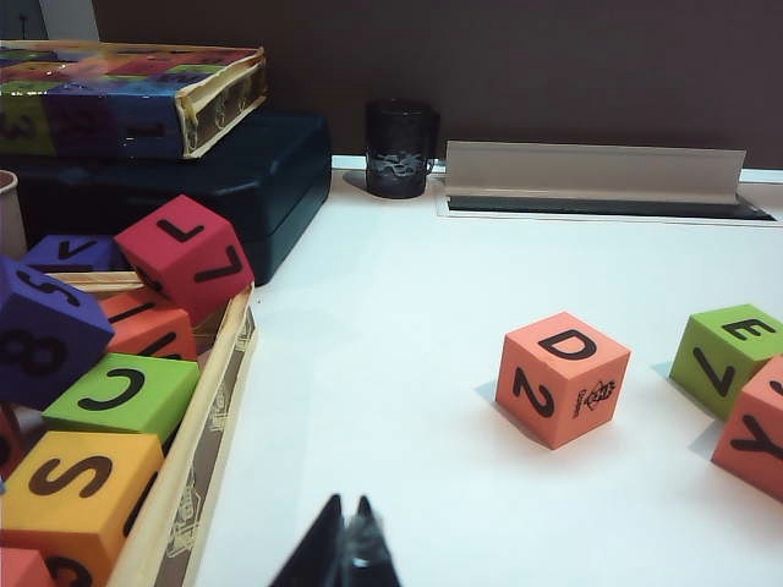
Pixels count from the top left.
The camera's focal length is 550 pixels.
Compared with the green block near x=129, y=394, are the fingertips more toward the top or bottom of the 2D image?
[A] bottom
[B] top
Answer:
A
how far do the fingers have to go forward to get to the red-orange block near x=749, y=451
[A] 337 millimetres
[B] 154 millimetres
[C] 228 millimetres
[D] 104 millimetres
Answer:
B
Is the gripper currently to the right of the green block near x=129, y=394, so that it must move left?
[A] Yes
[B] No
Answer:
A
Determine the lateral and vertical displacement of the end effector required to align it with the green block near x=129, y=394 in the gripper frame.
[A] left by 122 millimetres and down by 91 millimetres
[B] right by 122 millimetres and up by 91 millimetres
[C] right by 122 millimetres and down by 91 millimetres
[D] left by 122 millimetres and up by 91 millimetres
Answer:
A
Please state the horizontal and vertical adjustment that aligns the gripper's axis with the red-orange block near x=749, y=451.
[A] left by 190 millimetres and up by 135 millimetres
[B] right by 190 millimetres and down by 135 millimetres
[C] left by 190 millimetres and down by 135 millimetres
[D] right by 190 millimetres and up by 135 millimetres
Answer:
B
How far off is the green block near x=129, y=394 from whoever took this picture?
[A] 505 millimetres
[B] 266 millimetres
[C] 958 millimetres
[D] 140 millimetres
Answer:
B
